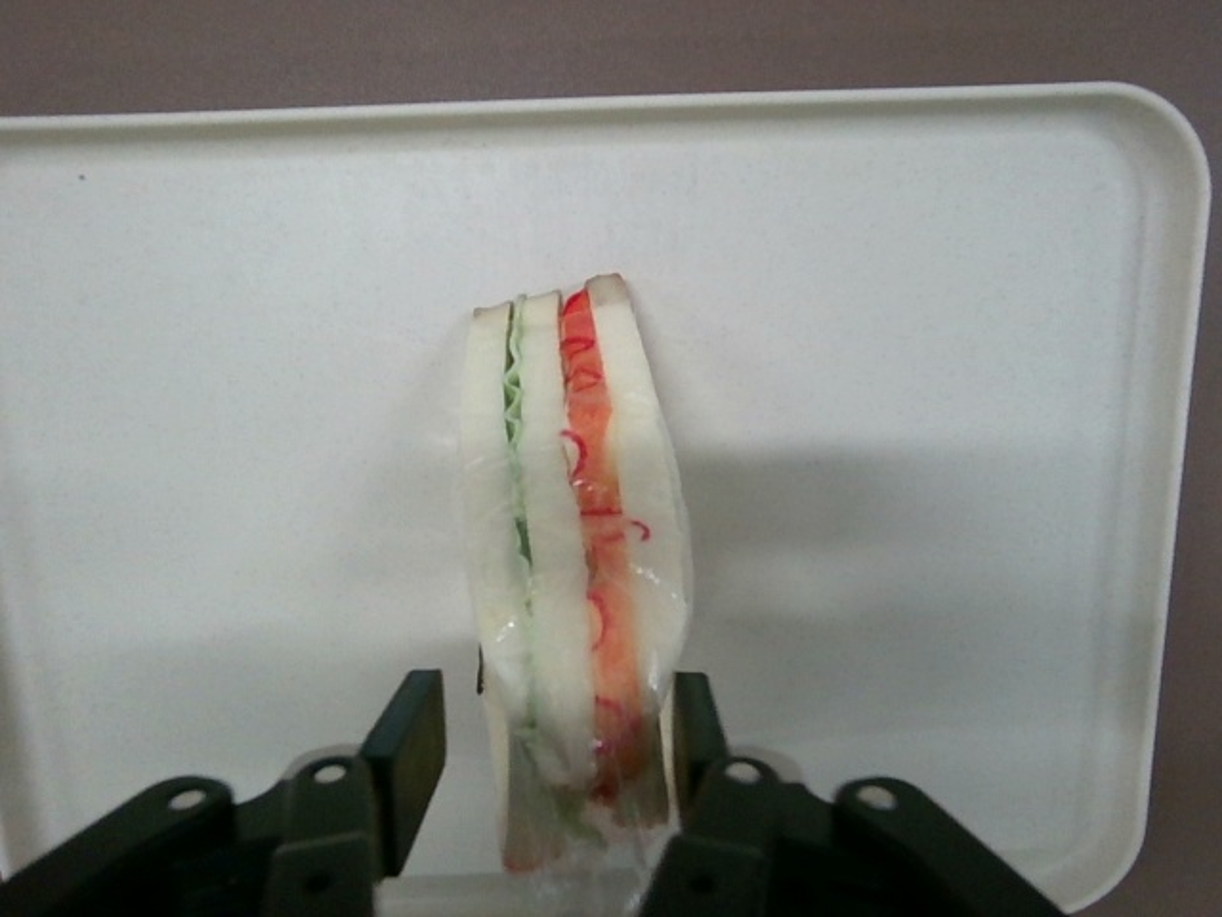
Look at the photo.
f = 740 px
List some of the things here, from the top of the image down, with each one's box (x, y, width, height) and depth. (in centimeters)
- white plastic tray: [0, 84, 1209, 829], 22.6 cm
- wrapped sandwich: [462, 275, 229, 596], 15.4 cm

